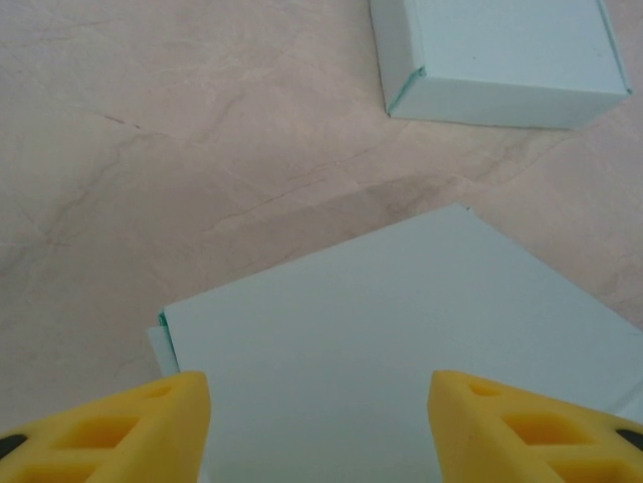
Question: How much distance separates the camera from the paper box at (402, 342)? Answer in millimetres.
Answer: 144

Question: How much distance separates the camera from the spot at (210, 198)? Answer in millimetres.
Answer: 203

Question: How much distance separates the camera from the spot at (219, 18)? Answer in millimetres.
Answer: 231

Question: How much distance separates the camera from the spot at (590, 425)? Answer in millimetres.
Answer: 65

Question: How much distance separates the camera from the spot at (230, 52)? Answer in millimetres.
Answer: 227

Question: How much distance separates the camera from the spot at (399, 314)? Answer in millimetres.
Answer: 152

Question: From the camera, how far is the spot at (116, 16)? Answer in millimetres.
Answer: 214

